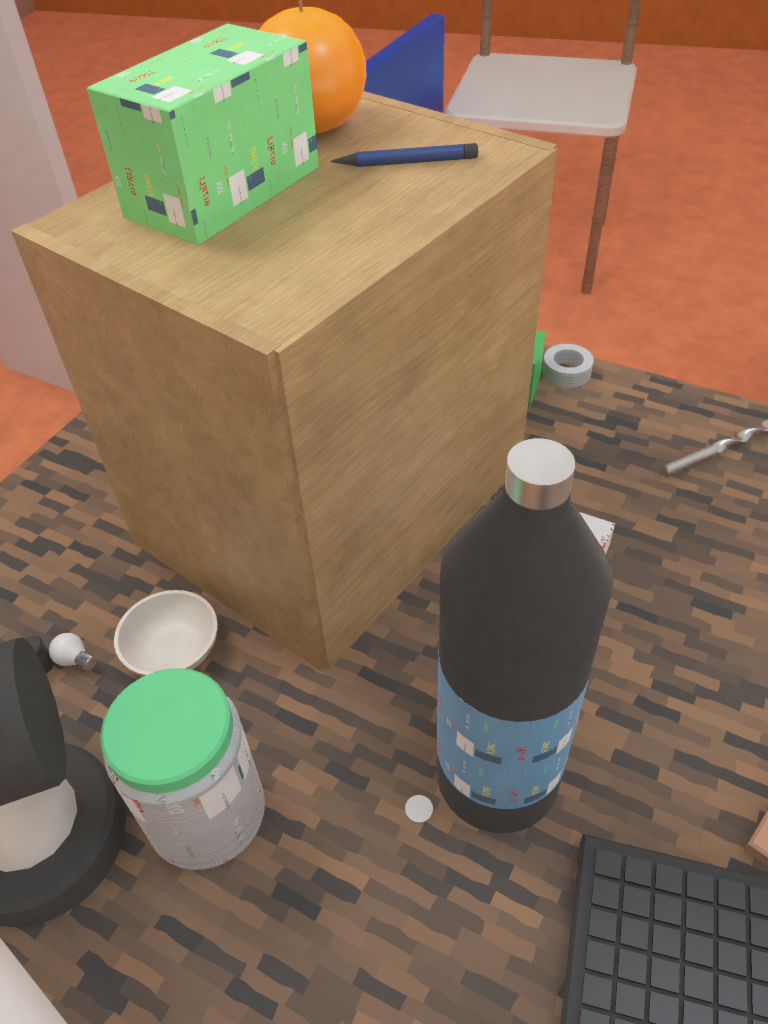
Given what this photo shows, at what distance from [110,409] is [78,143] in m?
2.947

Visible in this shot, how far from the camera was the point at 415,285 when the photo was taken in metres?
0.518

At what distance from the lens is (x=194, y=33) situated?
12.639 ft

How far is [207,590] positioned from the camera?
2.359 feet

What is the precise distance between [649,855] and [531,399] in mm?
470

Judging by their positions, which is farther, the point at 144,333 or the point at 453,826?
the point at 453,826

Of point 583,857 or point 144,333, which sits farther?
point 583,857

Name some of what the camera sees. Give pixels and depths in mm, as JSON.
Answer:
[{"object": "coin", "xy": [419, 809], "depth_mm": 585}]

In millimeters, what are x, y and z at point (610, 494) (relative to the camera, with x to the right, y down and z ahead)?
(212, -16, 784)

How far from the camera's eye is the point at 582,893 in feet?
1.747

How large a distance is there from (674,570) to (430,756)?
0.273 meters

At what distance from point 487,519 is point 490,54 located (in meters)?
2.294

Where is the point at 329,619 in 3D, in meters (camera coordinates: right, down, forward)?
(-0.041, 0.081, 0.628)

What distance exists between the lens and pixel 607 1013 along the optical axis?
48.7 centimetres

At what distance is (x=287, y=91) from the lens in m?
0.527

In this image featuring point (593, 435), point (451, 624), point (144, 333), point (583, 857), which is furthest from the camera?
point (593, 435)

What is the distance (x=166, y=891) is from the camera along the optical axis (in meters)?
0.556

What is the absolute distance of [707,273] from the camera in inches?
92.91
